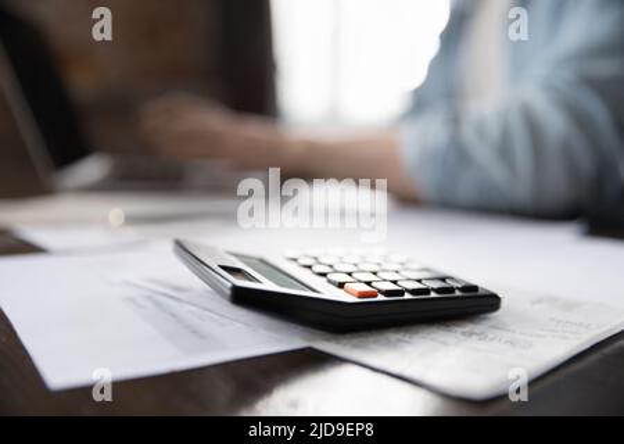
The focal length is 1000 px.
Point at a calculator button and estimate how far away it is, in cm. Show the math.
Pixel: (422, 274)
Endpoints: (401, 272), (444, 275)
Span in the image = sqrt((444 - 401)^2 + (275 - 272)^2) = 43 px
True span: about 1.9 cm
Depth = focal length * true span / span in the image = 1000 * 1.9 / 43 = 44.2 cm
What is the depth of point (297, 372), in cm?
35.5
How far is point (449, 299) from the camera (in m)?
0.409
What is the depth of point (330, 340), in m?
0.382
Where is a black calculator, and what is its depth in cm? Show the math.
Pixel: (339, 287)
Endpoints: (175, 251), (499, 304)
Span in the image = sqrt((499 - 175)^2 + (304 - 251)^2) = 328 px
True span: about 13.6 cm
Depth = focal length * true span / span in the image = 1000 * 13.6 / 328 = 41.5 cm
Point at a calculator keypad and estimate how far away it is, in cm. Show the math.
Pixel: (379, 275)
Endpoints: (286, 257), (479, 290)
Span in the image = sqrt((479 - 286)^2 + (290 - 257)^2) = 196 px
True span: about 8.4 cm
Depth = focal length * true span / span in the image = 1000 * 8.4 / 196 = 42.9 cm
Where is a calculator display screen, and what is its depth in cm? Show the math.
Pixel: (273, 274)
Endpoints: (235, 255), (316, 292)
Span in the image = sqrt((316 - 235)^2 + (292 - 255)^2) = 89 px
True span: about 3.9 cm
Depth = focal length * true span / span in the image = 1000 * 3.9 / 89 = 43.8 cm
